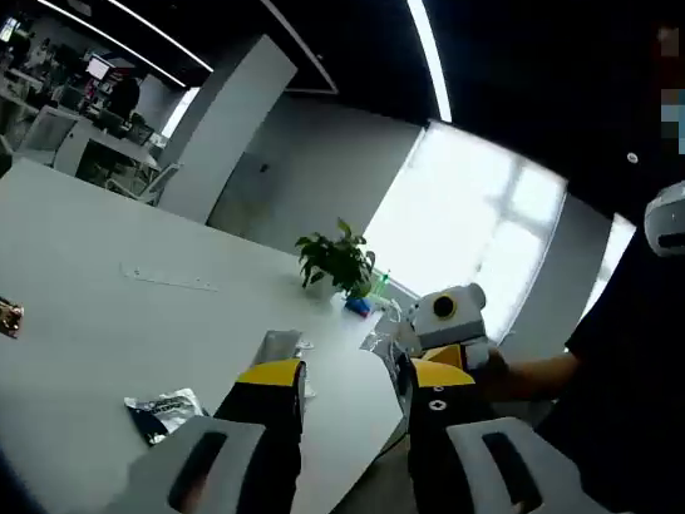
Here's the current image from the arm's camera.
Taking depth into account, the dark packet at (163, 411) and the pale sachet at (281, 346) are 0.6 ft apart.
Comparing how far the potted plant at (338, 260) and the pale sachet at (281, 346) are from the camera, the farther is the potted plant.
The depth at the dark packet at (163, 411) is 0.8 ft.
